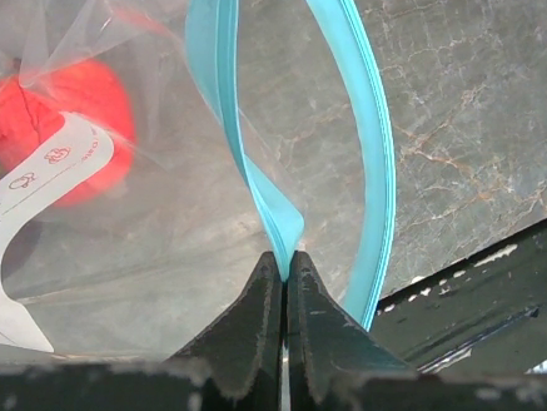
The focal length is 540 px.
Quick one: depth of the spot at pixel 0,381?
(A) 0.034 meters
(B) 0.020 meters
A
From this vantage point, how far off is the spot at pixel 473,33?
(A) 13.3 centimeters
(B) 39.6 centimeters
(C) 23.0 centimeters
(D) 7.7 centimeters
B
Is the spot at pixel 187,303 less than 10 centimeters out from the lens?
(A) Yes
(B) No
B
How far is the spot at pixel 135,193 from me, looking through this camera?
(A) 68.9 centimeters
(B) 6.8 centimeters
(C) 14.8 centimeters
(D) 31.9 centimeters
D
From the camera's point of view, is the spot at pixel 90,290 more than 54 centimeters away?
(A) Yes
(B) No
B
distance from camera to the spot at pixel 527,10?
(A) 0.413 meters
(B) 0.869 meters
A
